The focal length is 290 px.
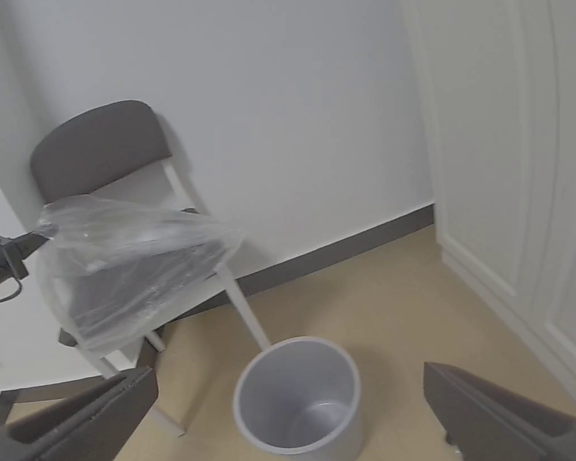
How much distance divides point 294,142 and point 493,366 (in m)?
0.825

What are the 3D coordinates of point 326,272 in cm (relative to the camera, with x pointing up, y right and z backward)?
(-16.0, 14.7, -109.1)

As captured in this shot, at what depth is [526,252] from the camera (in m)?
0.494

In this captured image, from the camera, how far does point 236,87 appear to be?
0.777m

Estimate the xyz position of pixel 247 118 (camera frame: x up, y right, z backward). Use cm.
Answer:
(33.2, -12.1, -82.4)

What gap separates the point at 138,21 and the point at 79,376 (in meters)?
1.135

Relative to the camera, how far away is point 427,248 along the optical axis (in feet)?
3.332

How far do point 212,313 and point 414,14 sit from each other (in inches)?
44.85

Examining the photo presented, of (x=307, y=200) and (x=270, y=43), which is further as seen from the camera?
(x=307, y=200)

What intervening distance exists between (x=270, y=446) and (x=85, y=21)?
3.600ft

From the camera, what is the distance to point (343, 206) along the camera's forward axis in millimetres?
1016

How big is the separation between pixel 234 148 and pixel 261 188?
15.5cm

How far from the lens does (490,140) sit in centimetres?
49.1

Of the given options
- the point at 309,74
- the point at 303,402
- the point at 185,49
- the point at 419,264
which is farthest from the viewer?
the point at 419,264

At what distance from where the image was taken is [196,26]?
67.8cm

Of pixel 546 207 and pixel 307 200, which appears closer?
pixel 546 207

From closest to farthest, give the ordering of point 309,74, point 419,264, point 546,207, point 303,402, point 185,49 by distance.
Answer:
point 546,207 < point 303,402 < point 185,49 < point 309,74 < point 419,264

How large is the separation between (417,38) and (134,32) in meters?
0.741

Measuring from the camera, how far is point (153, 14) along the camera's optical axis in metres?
0.638

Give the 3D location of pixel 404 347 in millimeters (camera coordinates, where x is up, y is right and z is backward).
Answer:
(-312, 310, -714)

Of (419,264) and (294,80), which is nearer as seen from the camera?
(294,80)

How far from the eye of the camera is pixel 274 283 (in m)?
1.101

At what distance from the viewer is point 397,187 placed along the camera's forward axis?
1022 millimetres
